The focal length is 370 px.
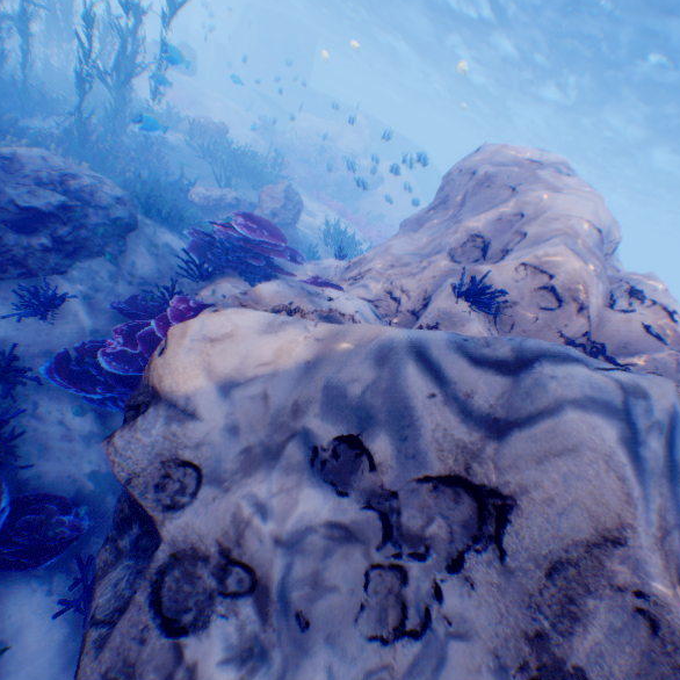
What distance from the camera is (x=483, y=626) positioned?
2123 mm

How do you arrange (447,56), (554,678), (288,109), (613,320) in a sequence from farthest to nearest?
1. (288,109)
2. (447,56)
3. (613,320)
4. (554,678)

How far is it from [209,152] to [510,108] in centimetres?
3157

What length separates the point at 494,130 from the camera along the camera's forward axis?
46.1 m

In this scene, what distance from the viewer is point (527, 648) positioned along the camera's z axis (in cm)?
210

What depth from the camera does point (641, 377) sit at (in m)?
2.43

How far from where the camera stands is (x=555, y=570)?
2155 mm

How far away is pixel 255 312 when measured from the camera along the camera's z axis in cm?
348

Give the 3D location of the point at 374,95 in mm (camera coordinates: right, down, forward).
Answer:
(6776, -48012, 72941)

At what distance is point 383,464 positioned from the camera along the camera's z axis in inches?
106

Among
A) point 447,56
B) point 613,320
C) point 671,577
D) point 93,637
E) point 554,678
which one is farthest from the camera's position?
point 447,56

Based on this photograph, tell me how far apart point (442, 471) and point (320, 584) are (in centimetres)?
109

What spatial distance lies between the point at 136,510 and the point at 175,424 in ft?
3.61

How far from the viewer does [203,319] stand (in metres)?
3.26

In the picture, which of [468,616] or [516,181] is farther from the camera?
[516,181]

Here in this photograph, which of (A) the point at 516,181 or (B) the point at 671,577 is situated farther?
(A) the point at 516,181

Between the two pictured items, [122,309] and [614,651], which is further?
[122,309]

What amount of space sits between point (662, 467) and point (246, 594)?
266cm

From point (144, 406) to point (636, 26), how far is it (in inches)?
877

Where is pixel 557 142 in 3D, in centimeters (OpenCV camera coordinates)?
(2148, -1951, 3641)

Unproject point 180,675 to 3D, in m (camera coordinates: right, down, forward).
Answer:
(-0.92, 1.94, 2.16)

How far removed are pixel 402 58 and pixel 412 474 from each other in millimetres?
45843

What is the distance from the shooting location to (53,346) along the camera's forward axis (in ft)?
15.5
